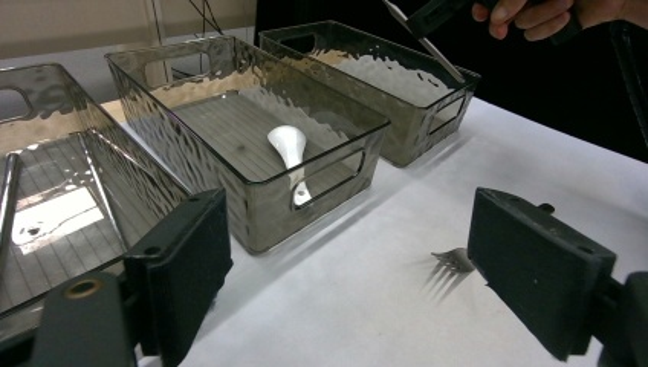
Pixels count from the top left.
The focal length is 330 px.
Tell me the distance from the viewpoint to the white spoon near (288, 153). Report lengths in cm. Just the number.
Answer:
34.5
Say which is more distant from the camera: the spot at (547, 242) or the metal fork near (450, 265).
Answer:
metal fork near (450, 265)
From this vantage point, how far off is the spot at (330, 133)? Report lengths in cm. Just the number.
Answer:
36.2
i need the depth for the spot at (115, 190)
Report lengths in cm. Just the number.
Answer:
29.3
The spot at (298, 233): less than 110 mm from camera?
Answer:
no
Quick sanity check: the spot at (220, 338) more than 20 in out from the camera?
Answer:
no
